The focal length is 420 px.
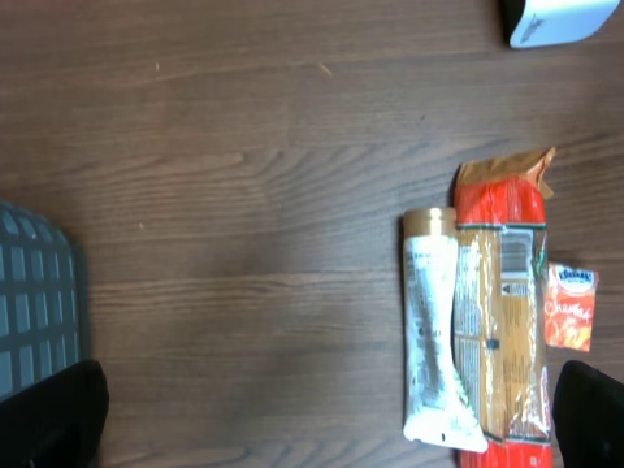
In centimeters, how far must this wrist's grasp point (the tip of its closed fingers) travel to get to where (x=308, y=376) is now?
32.6

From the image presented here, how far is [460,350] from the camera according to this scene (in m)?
0.369

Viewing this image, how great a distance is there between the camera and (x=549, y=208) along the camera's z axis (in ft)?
1.346

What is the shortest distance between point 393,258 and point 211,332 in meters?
0.191

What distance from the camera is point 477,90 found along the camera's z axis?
1.393ft

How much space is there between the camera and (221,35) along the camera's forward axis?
1.442 ft

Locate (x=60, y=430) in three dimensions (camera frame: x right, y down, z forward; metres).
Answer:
(-0.048, 0.037, 0.080)

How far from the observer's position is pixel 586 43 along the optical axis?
425mm

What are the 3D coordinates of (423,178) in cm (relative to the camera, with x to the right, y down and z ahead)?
(11.1, -5.5, 41.7)

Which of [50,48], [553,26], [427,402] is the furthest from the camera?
[50,48]

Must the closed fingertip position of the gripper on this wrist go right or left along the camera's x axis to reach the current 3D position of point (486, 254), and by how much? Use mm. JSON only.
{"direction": "right", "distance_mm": 152}

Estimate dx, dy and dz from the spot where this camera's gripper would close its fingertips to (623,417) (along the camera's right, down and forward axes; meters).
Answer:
(0.050, -0.004, -0.028)

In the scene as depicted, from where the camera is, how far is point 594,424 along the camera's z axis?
73mm

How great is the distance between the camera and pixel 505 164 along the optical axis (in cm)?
37.8

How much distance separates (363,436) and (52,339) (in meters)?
0.282

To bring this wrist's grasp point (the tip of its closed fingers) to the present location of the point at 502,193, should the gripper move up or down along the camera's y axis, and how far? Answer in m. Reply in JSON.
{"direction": "up", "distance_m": 0.069}

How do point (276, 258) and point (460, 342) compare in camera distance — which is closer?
point (460, 342)

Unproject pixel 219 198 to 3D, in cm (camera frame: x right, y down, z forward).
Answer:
(-9.2, -3.5, 42.3)

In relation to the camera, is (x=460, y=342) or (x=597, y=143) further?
(x=597, y=143)

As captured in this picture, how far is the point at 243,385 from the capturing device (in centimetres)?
40.6

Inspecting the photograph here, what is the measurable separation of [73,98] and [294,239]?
271 millimetres

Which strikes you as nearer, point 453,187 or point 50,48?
point 453,187

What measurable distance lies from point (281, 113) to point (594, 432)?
0.398m

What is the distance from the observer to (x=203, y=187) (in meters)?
0.425

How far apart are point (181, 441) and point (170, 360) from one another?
77 mm

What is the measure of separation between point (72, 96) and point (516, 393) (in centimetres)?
51.0

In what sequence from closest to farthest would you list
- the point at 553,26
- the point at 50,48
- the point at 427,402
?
the point at 427,402
the point at 553,26
the point at 50,48
